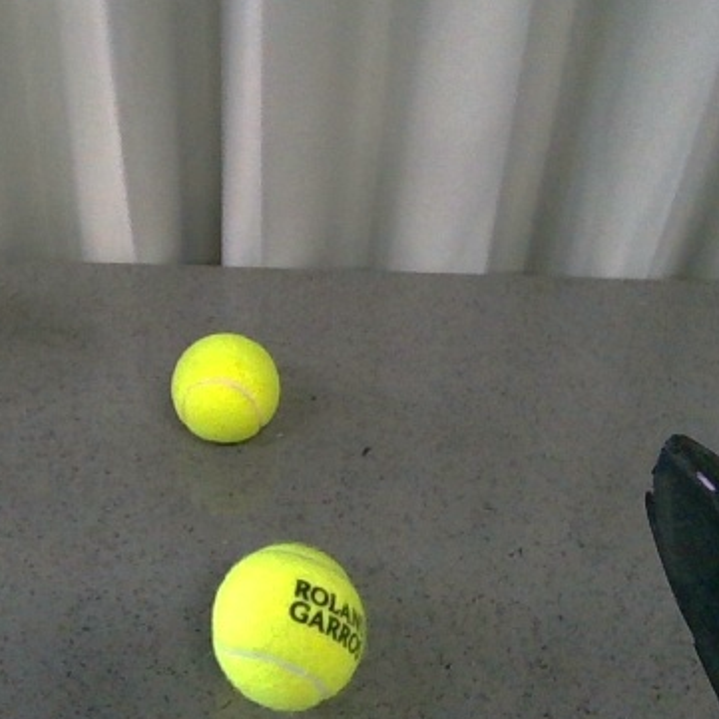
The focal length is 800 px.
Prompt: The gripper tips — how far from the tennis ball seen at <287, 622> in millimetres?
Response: About 256 mm

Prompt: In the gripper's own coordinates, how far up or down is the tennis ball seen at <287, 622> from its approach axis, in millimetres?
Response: Down 218 mm

